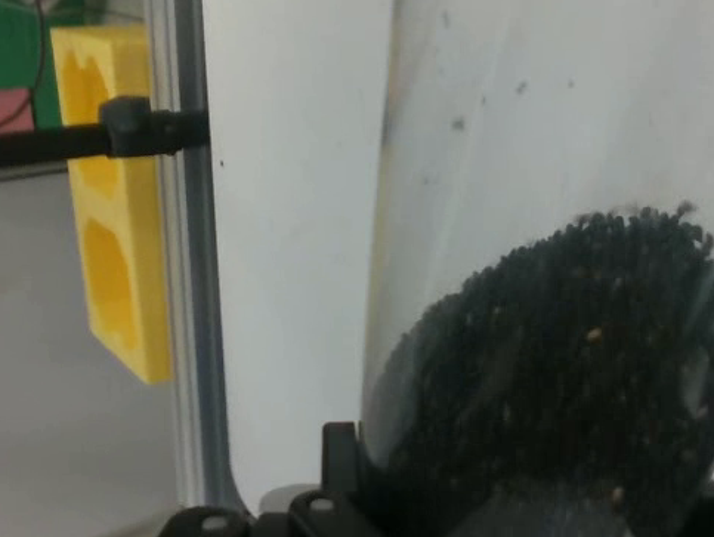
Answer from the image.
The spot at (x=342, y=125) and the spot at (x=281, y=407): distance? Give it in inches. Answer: Roughly 8.0in.
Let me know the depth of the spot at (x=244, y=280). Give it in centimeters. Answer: Estimated at 56.4cm.
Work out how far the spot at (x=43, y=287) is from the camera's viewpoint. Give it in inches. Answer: 61.3in, roughly.
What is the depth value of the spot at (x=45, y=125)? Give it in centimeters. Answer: It's about 228.0cm away.
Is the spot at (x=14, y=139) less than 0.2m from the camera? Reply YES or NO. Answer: NO
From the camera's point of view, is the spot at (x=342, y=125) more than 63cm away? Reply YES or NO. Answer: NO
